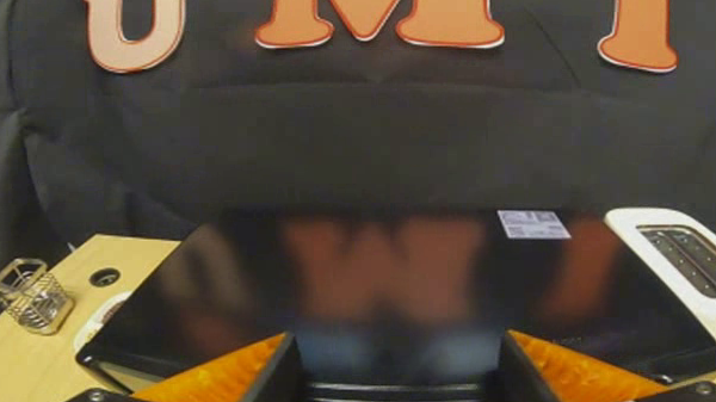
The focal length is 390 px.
depth reading for the black toaster oven at <402, 288> (inches) = 8.6
the white slot toaster at <695, 271> depth (from camera) (inches) = 10.5
the point at <604, 368>/the point at <360, 14> farther from lens = point at <360, 14>
the point at <610, 47> camera distance (inches) = 18.1
range delta the point at <470, 1> minus the point at <133, 338> (inches) = 11.6
closer: the point at <320, 345> or the point at <636, 111> = point at <320, 345>
